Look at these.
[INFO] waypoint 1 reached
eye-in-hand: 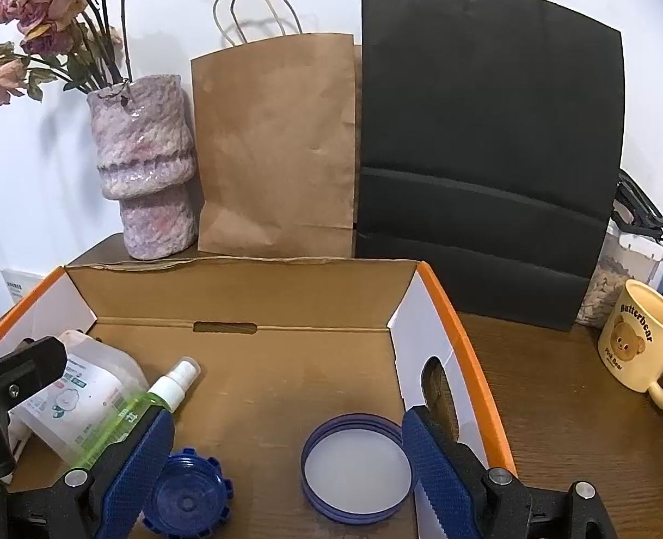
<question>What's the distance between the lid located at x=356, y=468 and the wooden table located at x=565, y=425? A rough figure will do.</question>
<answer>17 centimetres.</answer>
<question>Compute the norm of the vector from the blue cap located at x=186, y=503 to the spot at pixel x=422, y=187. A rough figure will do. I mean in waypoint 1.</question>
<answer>29 centimetres.</answer>
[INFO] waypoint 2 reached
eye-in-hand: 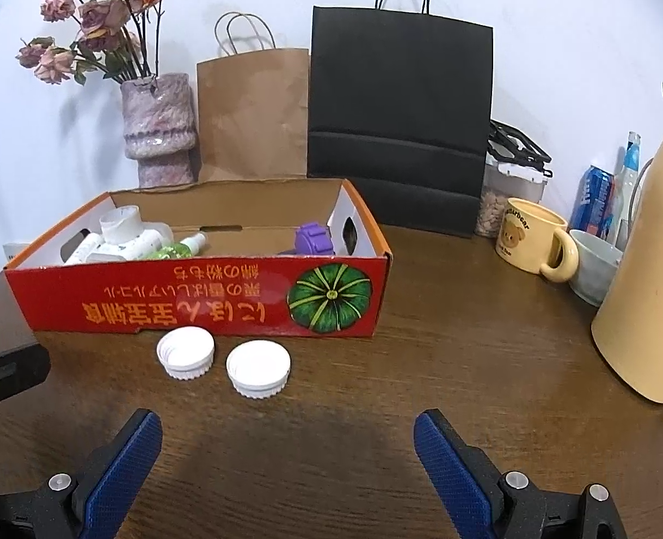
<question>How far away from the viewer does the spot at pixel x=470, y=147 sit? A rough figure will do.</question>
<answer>42 centimetres.</answer>
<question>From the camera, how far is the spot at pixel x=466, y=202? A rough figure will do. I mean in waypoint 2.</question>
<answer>45 centimetres.</answer>
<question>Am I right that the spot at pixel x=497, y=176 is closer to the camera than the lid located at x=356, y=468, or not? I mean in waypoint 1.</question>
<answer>No.</answer>
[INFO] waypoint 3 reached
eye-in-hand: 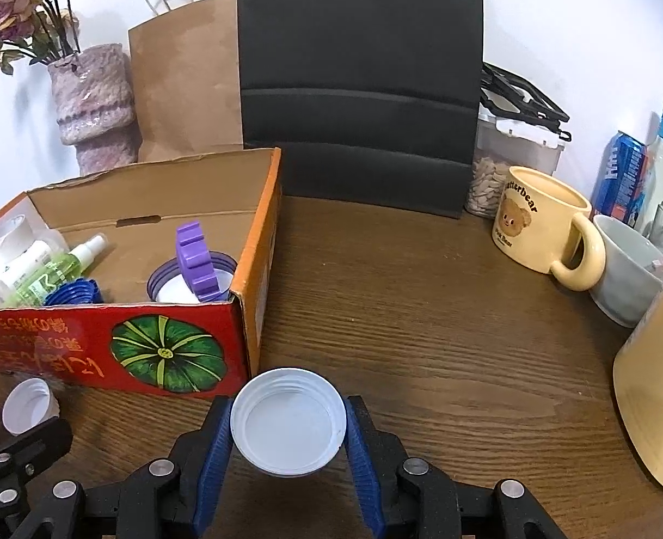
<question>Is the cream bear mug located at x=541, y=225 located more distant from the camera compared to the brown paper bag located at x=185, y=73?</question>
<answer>No.</answer>
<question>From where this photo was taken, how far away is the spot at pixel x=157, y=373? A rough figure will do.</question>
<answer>14 centimetres.</answer>
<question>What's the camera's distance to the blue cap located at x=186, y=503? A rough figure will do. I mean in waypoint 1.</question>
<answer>13 centimetres.</answer>
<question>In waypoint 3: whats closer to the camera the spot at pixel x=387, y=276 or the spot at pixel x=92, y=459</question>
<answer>The spot at pixel x=92, y=459.</answer>
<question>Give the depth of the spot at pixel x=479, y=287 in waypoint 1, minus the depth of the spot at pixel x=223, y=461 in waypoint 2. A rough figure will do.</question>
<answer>15 centimetres.</answer>
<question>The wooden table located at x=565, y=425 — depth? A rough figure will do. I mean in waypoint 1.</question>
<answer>19 centimetres.</answer>
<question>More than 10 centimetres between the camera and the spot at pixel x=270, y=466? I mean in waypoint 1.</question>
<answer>Yes.</answer>
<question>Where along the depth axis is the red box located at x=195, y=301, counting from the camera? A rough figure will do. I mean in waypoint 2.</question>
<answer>22 centimetres.</answer>
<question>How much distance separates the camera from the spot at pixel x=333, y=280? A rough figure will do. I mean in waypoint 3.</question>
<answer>25 centimetres.</answer>
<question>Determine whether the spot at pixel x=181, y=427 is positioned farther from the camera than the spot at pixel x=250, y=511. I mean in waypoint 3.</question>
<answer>Yes.</answer>
